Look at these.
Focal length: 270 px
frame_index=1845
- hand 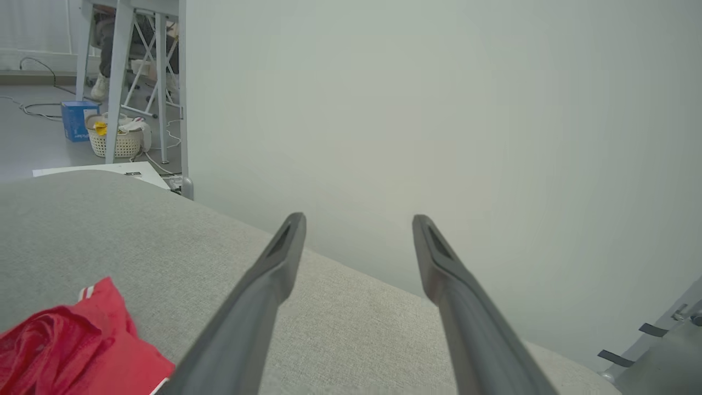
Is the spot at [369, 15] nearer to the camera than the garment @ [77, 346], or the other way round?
garment @ [77, 346]
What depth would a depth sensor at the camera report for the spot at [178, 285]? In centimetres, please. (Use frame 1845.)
30.9
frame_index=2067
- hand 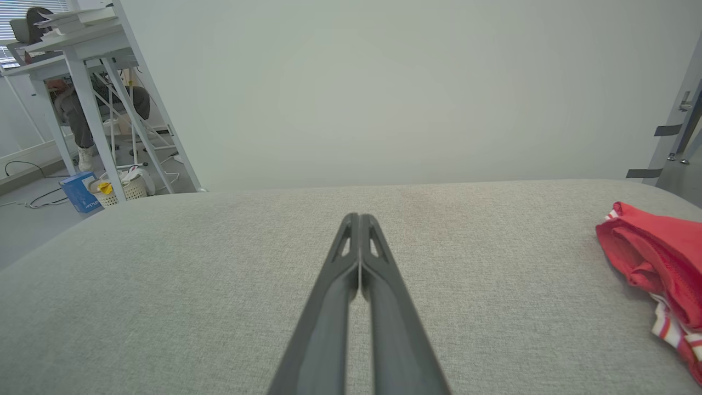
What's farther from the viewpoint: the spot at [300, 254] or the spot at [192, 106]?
spot at [192, 106]
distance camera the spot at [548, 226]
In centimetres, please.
29.6
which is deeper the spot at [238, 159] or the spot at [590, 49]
spot at [238, 159]
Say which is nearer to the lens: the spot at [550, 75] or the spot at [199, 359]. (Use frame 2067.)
spot at [199, 359]
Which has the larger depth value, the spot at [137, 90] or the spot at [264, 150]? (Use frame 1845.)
spot at [137, 90]
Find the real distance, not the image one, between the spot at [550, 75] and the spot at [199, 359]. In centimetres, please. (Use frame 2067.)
65.4
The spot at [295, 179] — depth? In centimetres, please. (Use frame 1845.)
61.8
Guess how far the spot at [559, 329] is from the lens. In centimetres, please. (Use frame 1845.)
51.5
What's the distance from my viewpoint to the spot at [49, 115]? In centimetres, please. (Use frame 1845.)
138.3
